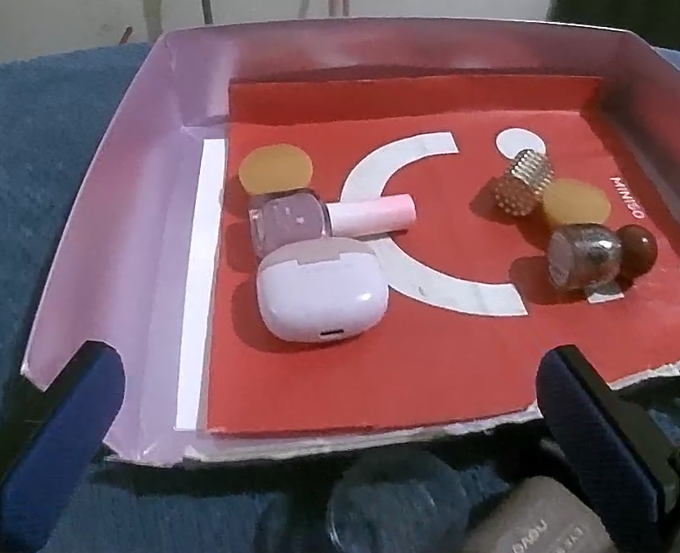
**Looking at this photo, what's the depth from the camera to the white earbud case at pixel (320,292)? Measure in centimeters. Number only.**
19.2

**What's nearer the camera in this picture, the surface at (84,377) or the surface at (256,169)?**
surface at (84,377)

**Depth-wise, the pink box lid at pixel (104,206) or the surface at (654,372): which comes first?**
surface at (654,372)

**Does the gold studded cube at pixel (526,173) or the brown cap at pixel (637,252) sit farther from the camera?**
gold studded cube

